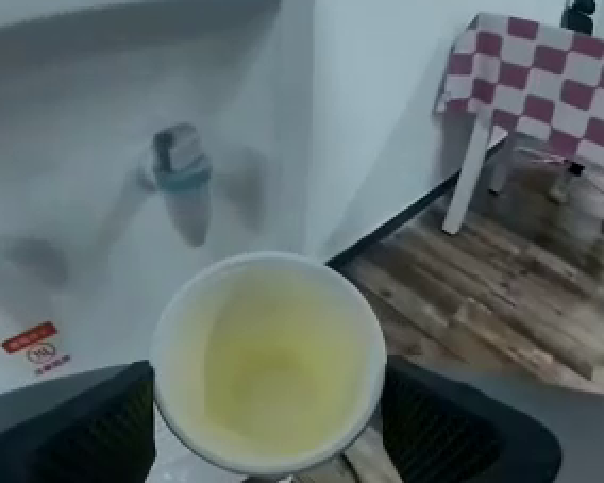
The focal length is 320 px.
**Question:** I need to know if the cup seen at column 269, row 358 is closer than 7 cm to the camera. Answer yes or no.
**Answer:** no

**Question:** Would you say the spot at pixel column 307, row 318 is behind the spot at pixel column 364, row 175, depth-wise, from the camera's view? Answer yes or no.
**Answer:** no

**Question:** What's the depth of the spot at pixel column 477, row 188 in this frame (cm)? Round it.
**Answer:** about 135 cm

